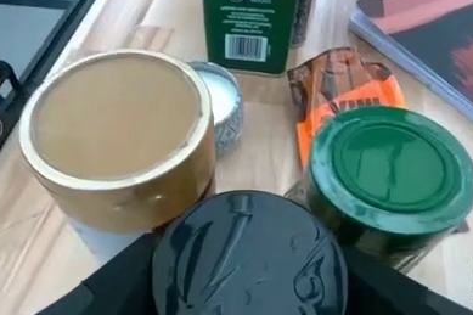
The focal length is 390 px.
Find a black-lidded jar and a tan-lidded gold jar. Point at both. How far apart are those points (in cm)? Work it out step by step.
Black-lidded jar: pixel (251, 273), depth ≈ 8.9 cm
Tan-lidded gold jar: pixel (116, 130), depth ≈ 12.0 cm
Gap in the image plane ≈ 5.3 cm
Depth gap = 12.0 - 8.9 = 3.1 cm
Distance = √(gap in the image plane² + depth gap²) = √(5.3² + 3.1²) = 6.1 cm
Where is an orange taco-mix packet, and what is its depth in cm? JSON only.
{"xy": [341, 84], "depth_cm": 25.0}
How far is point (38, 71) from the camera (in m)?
0.299
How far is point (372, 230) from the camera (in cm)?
10.0
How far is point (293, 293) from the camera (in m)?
0.086
